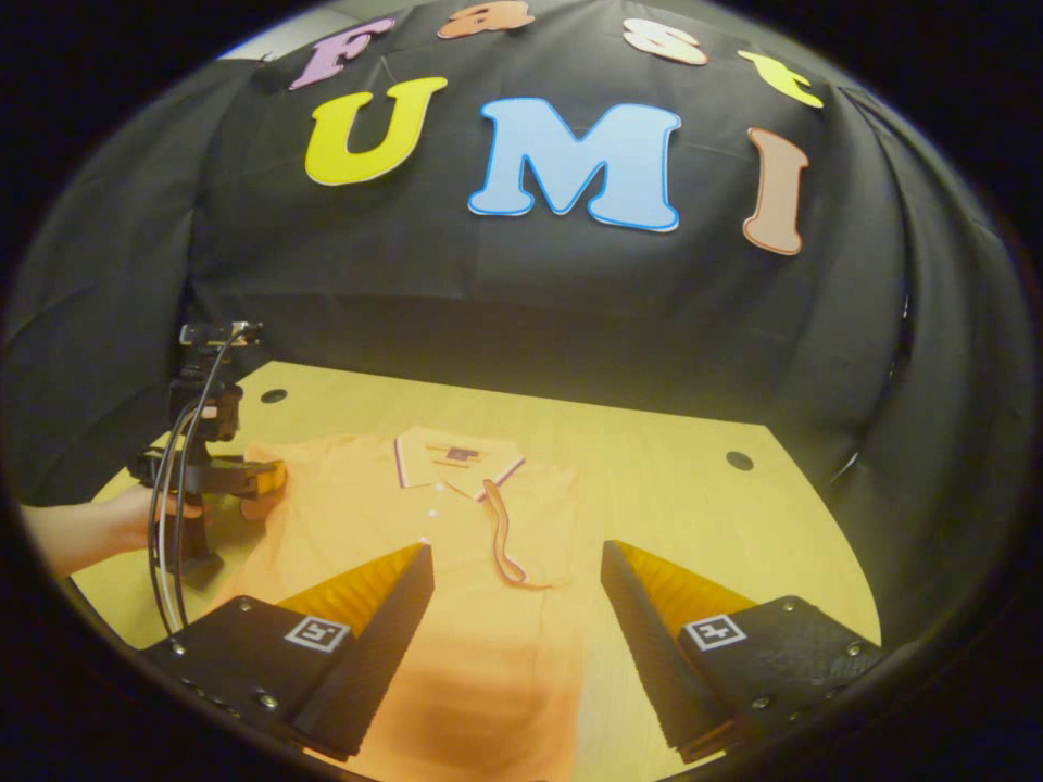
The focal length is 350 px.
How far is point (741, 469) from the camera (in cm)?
47.2
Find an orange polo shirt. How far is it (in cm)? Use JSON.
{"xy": [495, 628], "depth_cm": 24.2}
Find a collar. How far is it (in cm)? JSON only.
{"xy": [442, 457], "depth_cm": 44.6}
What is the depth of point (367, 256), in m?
0.554
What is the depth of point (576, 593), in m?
0.282
